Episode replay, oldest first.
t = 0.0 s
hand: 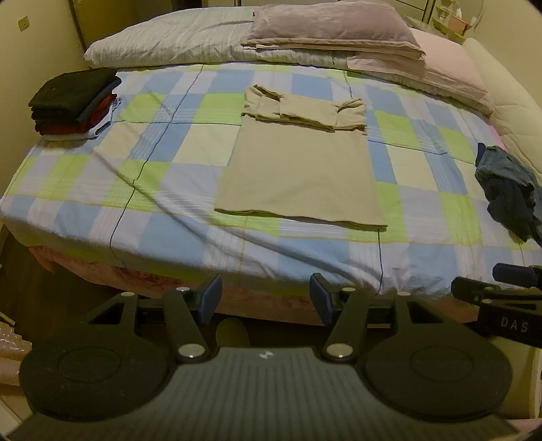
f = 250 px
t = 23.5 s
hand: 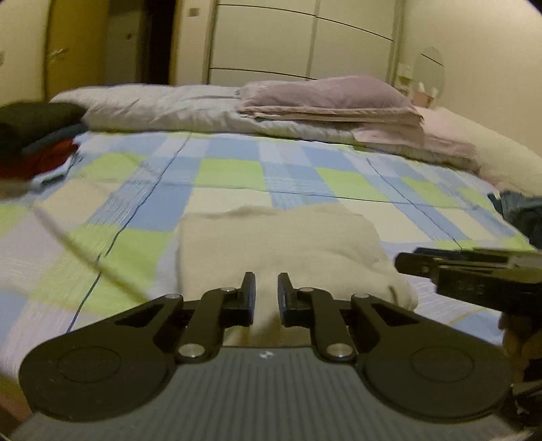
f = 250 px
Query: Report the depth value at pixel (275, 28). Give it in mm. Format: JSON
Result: {"answer_mm": 1691}
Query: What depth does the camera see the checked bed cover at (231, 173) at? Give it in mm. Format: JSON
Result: {"answer_mm": 432}
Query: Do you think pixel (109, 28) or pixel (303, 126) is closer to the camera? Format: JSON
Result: {"answer": "pixel (303, 126)"}
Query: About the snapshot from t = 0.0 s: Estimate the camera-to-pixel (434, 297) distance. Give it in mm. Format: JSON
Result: {"answer_mm": 455}
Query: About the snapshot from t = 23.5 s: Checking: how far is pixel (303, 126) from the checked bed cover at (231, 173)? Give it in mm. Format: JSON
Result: {"answer_mm": 312}
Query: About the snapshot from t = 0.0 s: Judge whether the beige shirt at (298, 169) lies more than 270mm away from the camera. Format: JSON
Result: {"answer": true}
